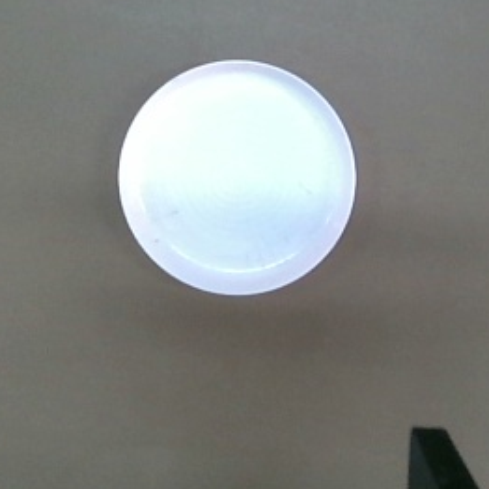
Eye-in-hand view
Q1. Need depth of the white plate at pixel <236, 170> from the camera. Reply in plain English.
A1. Seen from the camera, the white plate at pixel <236, 170> lies at a depth of 57.1 centimeters.

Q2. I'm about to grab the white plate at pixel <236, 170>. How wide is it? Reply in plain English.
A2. The real-world width of the white plate at pixel <236, 170> is close to 18.4 centimeters.

